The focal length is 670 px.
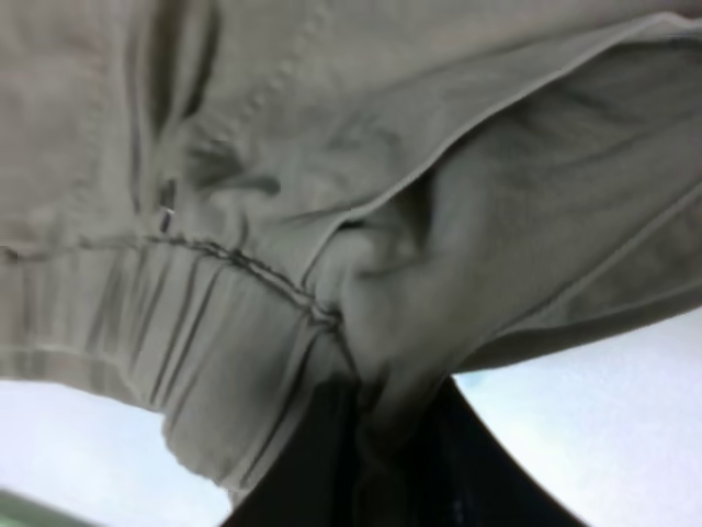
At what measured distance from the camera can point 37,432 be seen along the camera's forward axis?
31.2 centimetres

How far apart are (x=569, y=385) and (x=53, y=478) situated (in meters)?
0.232

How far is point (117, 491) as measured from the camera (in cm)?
29.5

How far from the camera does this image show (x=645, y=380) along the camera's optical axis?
219mm

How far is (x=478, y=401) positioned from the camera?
9.39 inches

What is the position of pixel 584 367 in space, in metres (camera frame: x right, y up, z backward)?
(0.078, -0.035, -0.225)

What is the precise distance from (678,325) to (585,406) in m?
0.040

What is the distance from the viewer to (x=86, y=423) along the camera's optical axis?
0.990 feet

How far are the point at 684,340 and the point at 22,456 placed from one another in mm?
286

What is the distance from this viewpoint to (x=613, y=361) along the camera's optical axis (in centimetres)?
22.2

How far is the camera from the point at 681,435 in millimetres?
216

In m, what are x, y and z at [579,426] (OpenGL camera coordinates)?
(0.077, -0.055, -0.226)

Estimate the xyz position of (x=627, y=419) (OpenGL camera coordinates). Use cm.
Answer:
(9.1, -5.2, -22.1)

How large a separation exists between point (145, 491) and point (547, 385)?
177mm

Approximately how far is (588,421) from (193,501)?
16.2 centimetres

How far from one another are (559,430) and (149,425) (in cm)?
16.9

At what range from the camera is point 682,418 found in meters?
0.216

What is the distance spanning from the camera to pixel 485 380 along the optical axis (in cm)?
23.8
